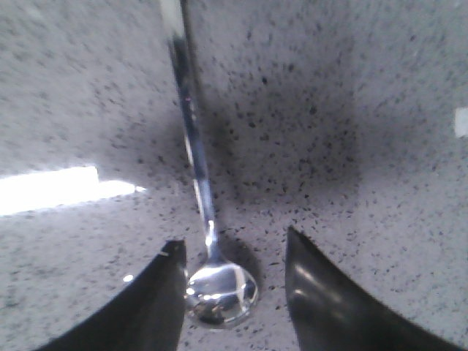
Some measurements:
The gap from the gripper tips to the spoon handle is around 10 centimetres.
